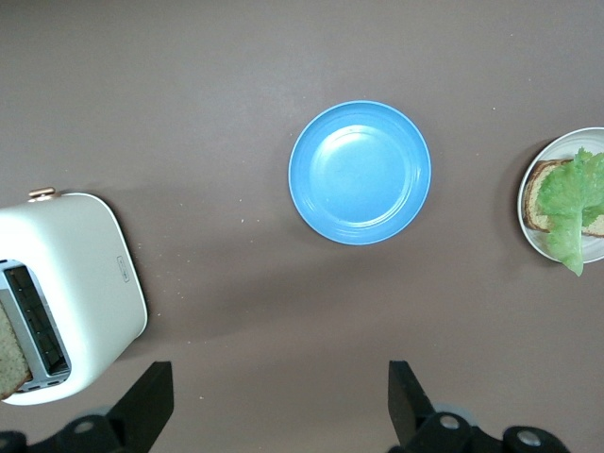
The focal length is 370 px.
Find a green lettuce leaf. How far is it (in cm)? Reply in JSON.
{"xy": [571, 192], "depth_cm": 49.4}
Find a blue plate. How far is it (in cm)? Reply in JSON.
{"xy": [360, 162], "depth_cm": 51.7}
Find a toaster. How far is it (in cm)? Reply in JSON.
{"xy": [72, 299], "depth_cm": 39.5}
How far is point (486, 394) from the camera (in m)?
0.606
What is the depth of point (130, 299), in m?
0.506
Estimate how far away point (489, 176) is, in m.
0.533
